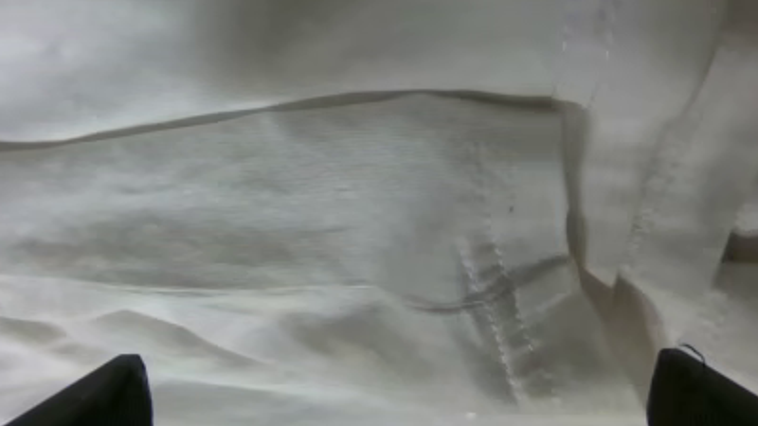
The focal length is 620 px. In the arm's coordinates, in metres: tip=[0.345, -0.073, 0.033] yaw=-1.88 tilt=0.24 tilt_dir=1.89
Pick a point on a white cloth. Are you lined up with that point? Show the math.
White cloth: pixel (338, 154)
Spot straight below the gripper: (415, 312)
Offset right in the picture ≈ -0.015 m
Offset up in the picture ≈ 0.025 m
Picture right, in the arm's axes = (cos(yaw), sin(yaw)) = (cos(-1.88), sin(-1.88)) = (-0.304, -0.953)
Picture up, in the arm's axes = (-sin(yaw), cos(yaw)) = (0.953, -0.304)
Move = offset right × picture right + offset up × picture up = -0.015 × (-0.304, -0.953) + 0.025 × (0.953, -0.304) = (0.028, 0.007) m
Goal = tip + move = (0.345, -0.073) + (0.028, 0.007) = (0.373, -0.066) m
Distance to move = √(0.028² + 0.007²) = 0.029 m
Lined up (within 0.02 m)? 0.029 ≥ 0.02, so no
